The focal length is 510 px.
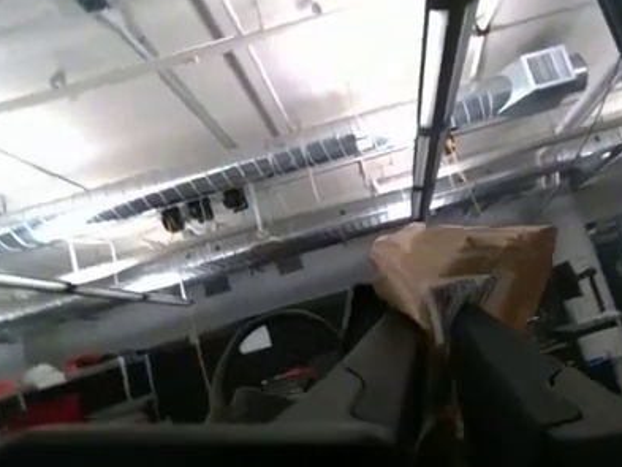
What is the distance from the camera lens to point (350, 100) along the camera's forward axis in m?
3.76

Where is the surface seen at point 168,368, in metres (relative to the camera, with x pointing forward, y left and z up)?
(4.954, 1.283, -1.242)

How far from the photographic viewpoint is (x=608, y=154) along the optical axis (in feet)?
15.65

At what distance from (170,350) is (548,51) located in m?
4.15

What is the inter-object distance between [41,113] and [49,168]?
2.043ft

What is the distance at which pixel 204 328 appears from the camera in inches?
203.30

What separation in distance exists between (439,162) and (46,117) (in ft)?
8.01

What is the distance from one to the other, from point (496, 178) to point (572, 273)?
60.52 inches

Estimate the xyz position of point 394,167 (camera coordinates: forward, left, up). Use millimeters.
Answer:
(4738, -793, 620)

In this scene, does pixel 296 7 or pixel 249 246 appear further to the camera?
pixel 249 246

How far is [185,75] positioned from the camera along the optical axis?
10.670ft

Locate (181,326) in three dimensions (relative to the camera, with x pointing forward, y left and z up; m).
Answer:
(5.183, 1.222, -0.904)

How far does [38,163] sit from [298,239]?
2205 millimetres

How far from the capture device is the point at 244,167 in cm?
403.8

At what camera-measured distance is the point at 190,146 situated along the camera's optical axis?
3.97 meters

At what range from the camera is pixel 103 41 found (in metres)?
2.84

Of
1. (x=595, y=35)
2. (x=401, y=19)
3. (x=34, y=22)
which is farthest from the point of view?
(x=595, y=35)

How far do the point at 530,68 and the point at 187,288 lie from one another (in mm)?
3747

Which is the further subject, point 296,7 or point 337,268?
point 337,268

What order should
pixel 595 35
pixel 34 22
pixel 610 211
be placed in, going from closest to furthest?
pixel 34 22
pixel 595 35
pixel 610 211

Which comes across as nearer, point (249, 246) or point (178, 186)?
point (178, 186)

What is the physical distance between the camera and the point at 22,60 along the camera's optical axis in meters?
2.87

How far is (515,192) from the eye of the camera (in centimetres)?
501.4
